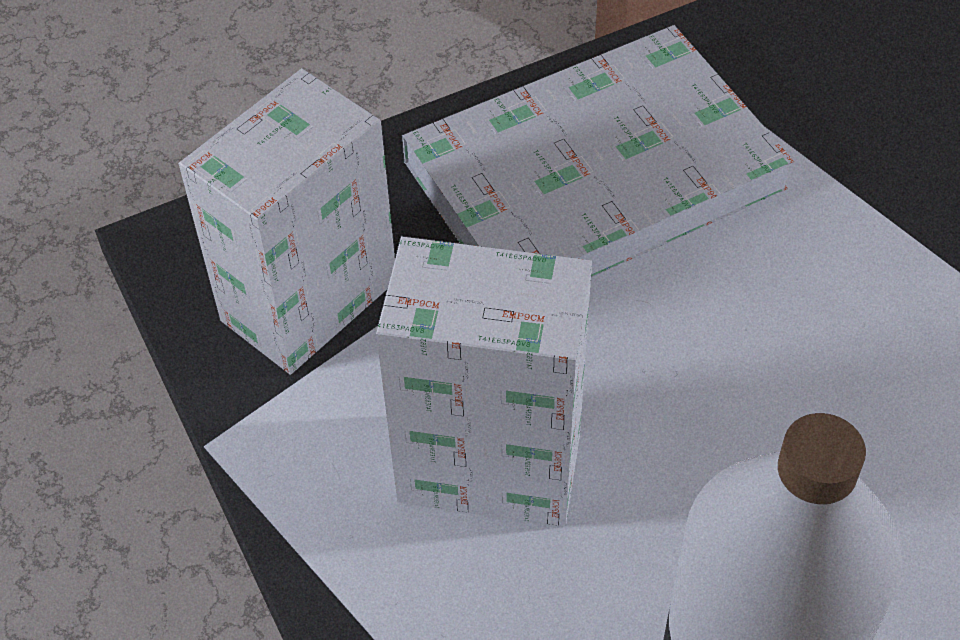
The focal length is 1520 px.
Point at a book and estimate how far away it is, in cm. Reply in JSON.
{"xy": [600, 157], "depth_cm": 101.9}
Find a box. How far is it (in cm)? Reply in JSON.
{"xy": [293, 217], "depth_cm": 85.9}
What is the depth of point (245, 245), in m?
0.868
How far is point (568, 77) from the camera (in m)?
1.062
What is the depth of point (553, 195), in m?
1.000
